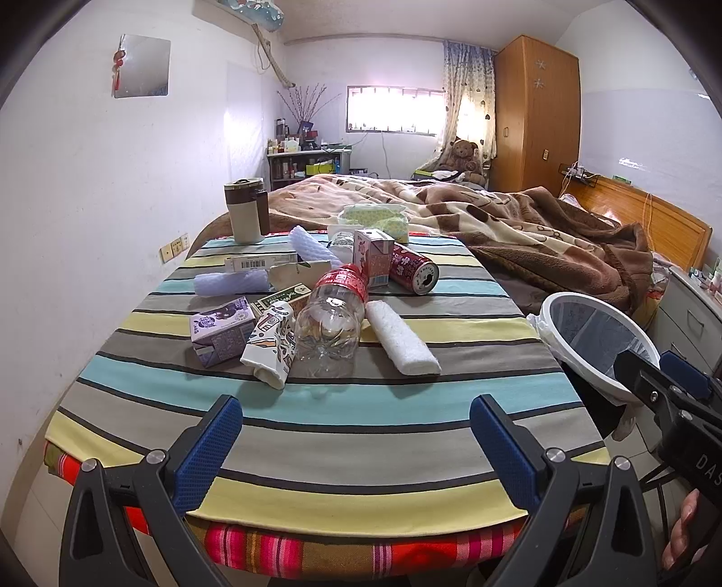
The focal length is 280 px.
Query: Assess if pixel (384, 170) is at a larger distance from the camera than pixel (268, 421). Write 1 for yes and 0 for no.
Result: 1
Query: In the actual world, pixel (519, 151) is how far from pixel (468, 122) (m)? Number only.
Result: 0.74
Query: camera to pixel (519, 151) distance pls
Give it in m. Number only.
Result: 1.61
Query: Which is farther out, pixel (468, 122) or pixel (511, 120)?
Result: pixel (468, 122)
Query: Could you check if pixel (335, 139) is closer to the camera than 4m? Write 1 for yes and 0 for no.
Result: 1
Query: Tell me the distance from the camera to pixel (248, 484). Give it in m. Number only.
Result: 0.16
